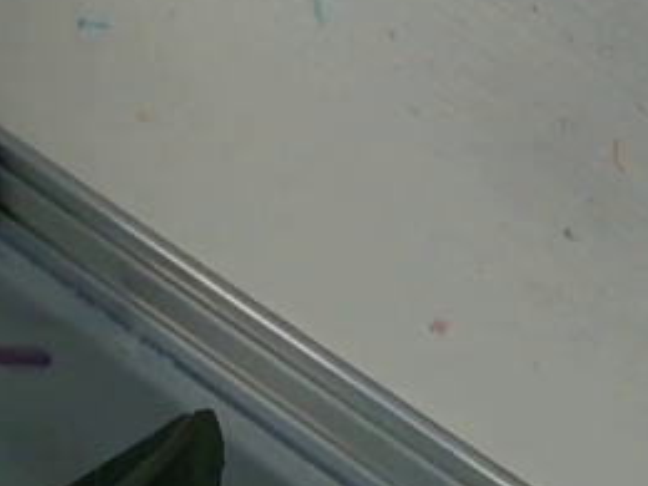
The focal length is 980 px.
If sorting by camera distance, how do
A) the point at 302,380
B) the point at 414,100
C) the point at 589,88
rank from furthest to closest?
the point at 302,380
the point at 414,100
the point at 589,88

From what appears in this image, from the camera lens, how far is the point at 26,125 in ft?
1.368

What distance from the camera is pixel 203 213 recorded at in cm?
37.8

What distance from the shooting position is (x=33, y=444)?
604 mm

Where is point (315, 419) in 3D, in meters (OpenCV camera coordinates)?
(-0.003, 0.072, 0.406)

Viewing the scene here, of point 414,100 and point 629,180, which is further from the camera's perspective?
point 414,100

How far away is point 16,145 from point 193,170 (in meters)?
0.102

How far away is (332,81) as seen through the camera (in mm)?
298

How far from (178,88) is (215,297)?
9.4 centimetres

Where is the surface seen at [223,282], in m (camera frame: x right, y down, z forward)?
(-0.039, 0.015, 0.394)

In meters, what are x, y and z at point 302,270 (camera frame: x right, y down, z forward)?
(-0.007, 0.010, 0.360)

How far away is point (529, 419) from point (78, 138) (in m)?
0.205

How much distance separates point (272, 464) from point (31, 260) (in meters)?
0.146

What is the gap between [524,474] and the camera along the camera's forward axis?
35.1 cm

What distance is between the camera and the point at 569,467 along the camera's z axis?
33.4 centimetres

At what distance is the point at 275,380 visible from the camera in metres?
0.408

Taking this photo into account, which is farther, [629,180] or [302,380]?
[302,380]

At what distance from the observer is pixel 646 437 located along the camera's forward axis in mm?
304

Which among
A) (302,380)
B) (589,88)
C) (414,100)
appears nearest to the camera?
(589,88)

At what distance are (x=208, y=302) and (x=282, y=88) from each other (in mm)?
122

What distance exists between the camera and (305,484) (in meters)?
0.440

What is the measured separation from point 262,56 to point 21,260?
8.52 inches
